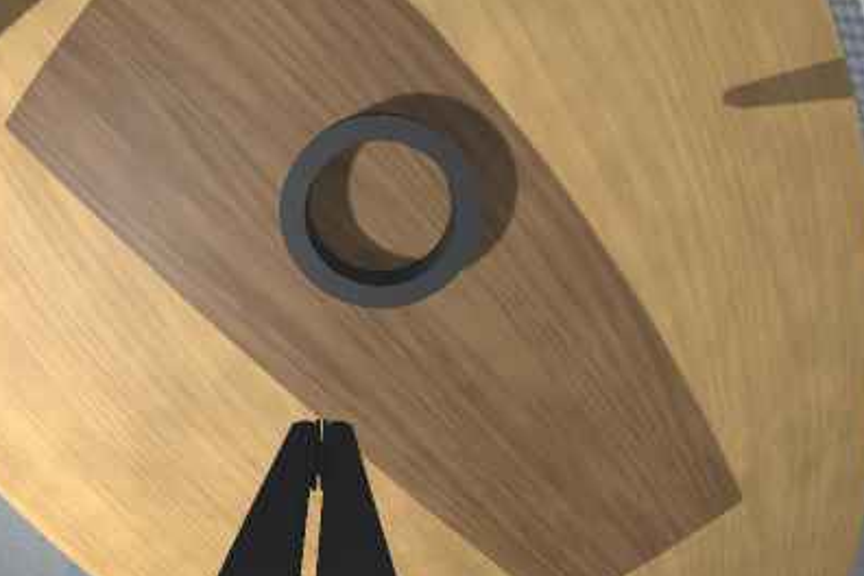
What distance lies between the roll of tape located at (393, 280) and the tips of the gripper? Reply in plain English.
I'd put it at 175 mm.
The distance from the gripper fingertips to the spot at pixel (86, 5) is what? Reply in plain English.
Approximately 275 mm.
Does the spot at pixel (734, 245) lie closer than 800 mm to the tips of the claw?
Yes
